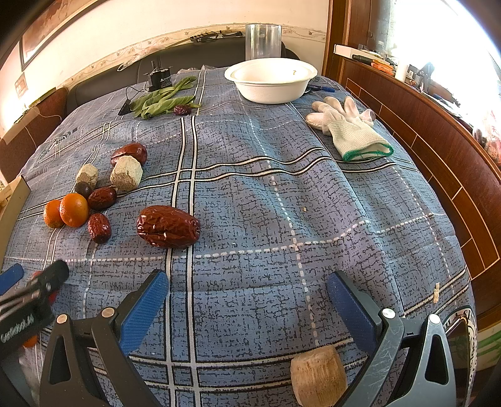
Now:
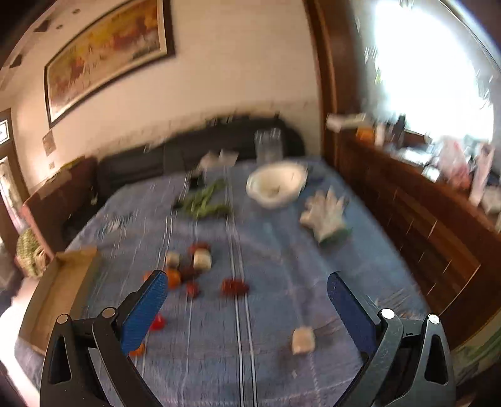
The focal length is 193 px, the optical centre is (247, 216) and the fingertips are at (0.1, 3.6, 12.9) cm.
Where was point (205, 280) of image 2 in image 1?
[123, 210]
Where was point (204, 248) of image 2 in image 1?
[134, 152]
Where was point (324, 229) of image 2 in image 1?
[350, 138]
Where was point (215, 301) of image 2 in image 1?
[131, 258]
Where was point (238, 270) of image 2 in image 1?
[184, 188]
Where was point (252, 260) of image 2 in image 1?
[216, 171]
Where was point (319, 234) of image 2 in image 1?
[341, 143]
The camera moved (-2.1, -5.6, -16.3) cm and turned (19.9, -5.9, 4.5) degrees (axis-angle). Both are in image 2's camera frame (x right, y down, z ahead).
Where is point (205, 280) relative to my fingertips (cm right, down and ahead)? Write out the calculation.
Match in image 1: (123, 210)
Lens distortion: too large to triangulate
Depth by eye ≈ 31.1 cm
Right of the camera ≈ -7.1 cm
Down from the camera ≈ 10.9 cm
Offset = (right, down, depth) − fingertips = (-7.1, 10.9, 31.1) − (0.1, 3.6, 12.9) = (-7.2, 7.3, 18.2) cm
Between the fingers? no
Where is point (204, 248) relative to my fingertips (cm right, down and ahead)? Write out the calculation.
Match in image 1: (134, 152)
Lens distortion: too large to triangulate
Depth by eye ≈ 35.0 cm
Right of the camera = (x − centre x) × depth ÷ focal length = (204 − 247) × 35.0 ÷ 193 = -7.8 cm
Down from the camera = (y − centre y) × depth ÷ focal length = (248 − 216) × 35.0 ÷ 193 = 5.8 cm
Offset = (right, down, depth) − fingertips = (-7.8, 5.8, 35.0) − (0.1, 3.6, 12.9) = (-7.9, 2.2, 22.1) cm
Between the fingers? no
